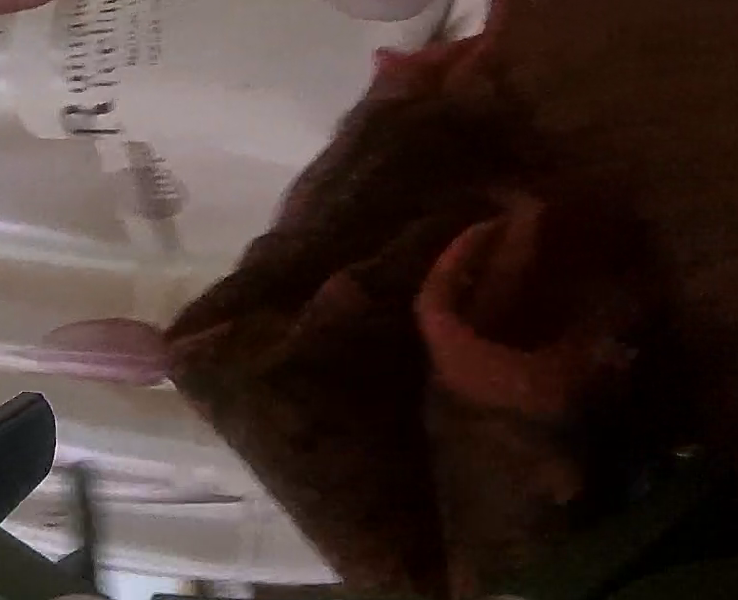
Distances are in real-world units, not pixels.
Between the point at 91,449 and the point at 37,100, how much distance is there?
0.542m

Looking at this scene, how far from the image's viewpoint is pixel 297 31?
0.474 m

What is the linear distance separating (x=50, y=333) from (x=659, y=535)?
695 millimetres

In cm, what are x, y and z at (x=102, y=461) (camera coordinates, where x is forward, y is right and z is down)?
(88.4, -33.9, 21.6)

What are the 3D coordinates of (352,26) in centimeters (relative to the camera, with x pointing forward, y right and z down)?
(47.8, -0.9, -18.8)

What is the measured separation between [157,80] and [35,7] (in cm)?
11.2

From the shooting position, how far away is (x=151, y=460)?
88.2 centimetres

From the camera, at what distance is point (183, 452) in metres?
0.888

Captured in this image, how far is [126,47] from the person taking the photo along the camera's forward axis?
451mm

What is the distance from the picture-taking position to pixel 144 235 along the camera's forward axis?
713 millimetres

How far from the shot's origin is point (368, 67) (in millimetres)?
485

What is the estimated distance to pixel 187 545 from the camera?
1.375 metres

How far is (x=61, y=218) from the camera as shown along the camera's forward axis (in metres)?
0.692

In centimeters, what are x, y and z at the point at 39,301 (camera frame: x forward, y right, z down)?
(69.1, -33.5, 0.7)

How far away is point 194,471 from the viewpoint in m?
0.889
